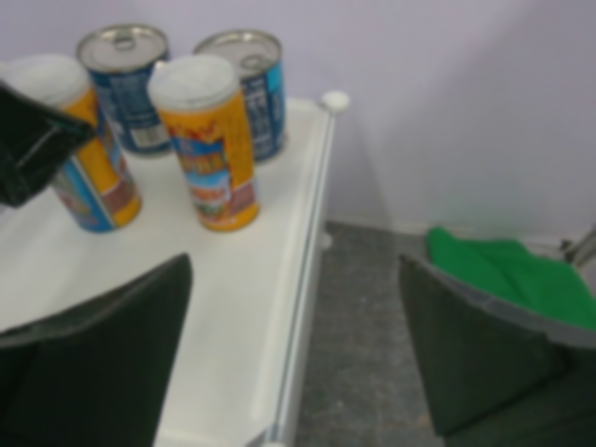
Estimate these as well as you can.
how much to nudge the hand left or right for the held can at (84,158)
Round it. 17cm to the left
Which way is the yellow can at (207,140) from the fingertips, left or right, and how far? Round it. 6cm to the left
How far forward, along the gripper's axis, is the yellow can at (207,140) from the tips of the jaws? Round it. around 14cm
